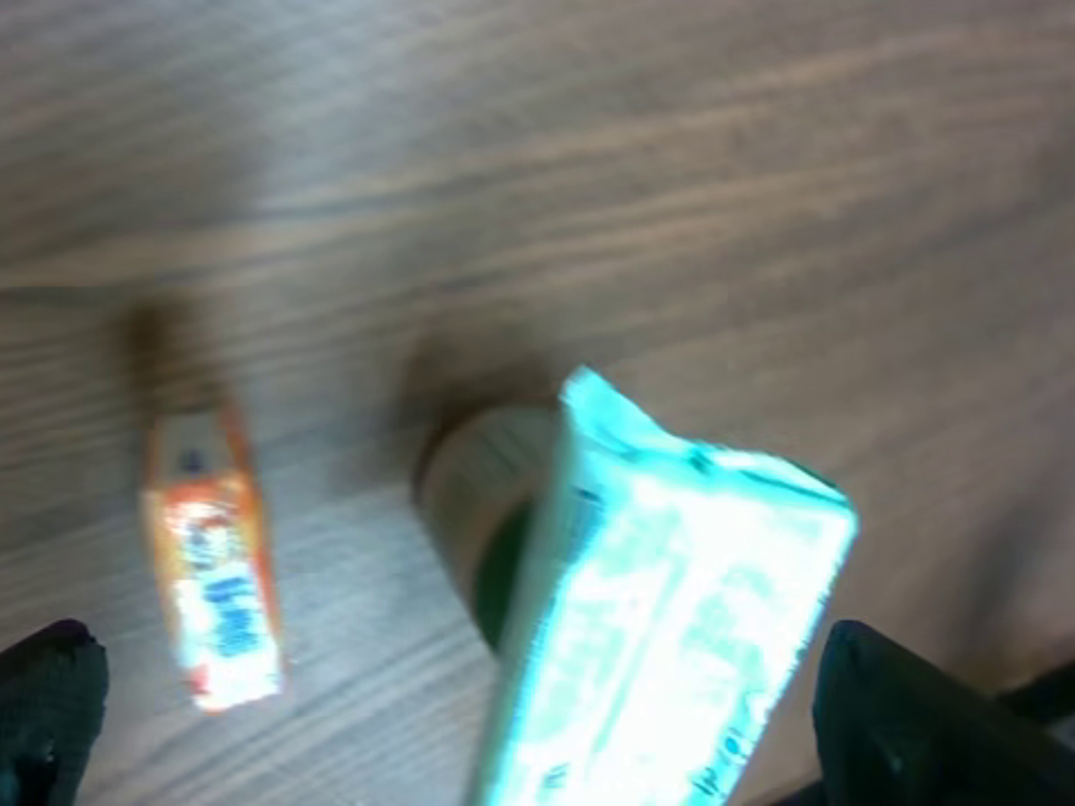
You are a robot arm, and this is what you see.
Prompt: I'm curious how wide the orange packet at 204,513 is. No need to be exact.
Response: around 28 mm

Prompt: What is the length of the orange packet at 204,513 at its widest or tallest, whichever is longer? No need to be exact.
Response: around 85 mm

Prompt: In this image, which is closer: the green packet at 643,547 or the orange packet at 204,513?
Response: the green packet

